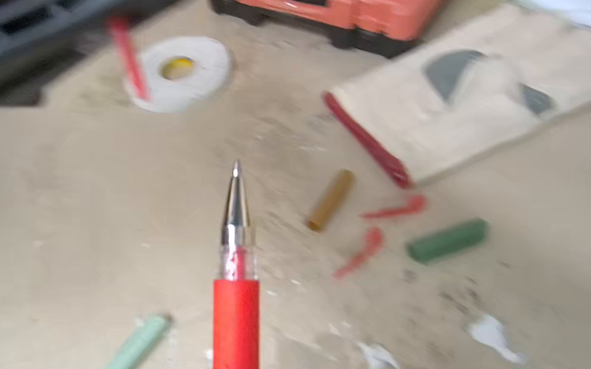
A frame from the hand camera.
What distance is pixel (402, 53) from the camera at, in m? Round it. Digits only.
0.45
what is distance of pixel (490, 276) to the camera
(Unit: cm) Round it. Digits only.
31
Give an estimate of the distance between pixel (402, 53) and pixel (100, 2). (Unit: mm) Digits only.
399
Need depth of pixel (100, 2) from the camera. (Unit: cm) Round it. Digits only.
9
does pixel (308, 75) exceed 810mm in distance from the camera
No
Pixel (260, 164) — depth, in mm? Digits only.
377
